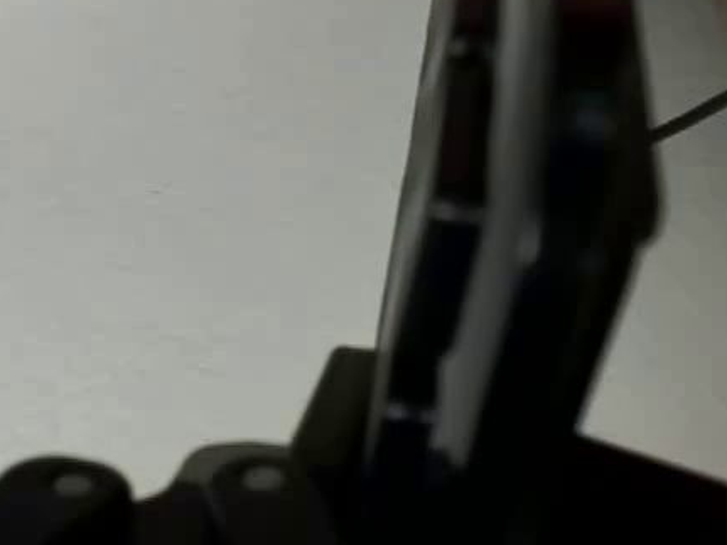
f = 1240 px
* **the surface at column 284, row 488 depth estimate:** 12.6 centimetres
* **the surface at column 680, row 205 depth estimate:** 42.3 centimetres
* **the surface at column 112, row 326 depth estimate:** 45.3 centimetres
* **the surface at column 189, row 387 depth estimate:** 43.4 centimetres
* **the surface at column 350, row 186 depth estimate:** 45.3 centimetres
